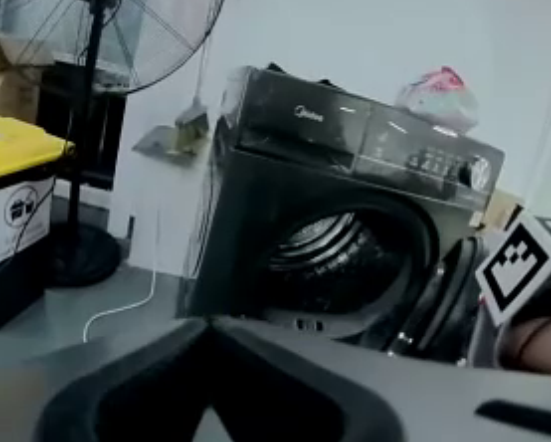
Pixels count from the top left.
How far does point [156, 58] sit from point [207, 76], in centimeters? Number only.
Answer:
21.1
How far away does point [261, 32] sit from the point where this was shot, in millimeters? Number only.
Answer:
1025
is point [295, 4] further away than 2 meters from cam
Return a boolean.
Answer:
False
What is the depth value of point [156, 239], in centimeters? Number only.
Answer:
114.4
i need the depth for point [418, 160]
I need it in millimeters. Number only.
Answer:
534
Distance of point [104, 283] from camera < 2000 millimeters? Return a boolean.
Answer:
True
